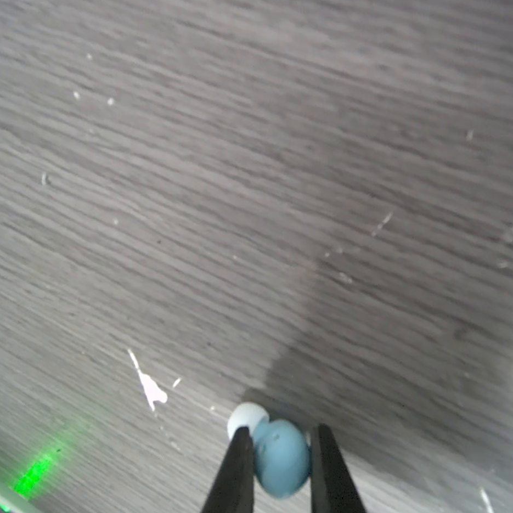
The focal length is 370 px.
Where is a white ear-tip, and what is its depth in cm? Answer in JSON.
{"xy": [247, 415], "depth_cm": 10.1}
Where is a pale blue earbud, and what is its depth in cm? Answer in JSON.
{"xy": [283, 463], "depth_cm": 8.7}
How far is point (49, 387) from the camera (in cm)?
13.4
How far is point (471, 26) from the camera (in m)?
0.064
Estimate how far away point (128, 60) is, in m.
0.087
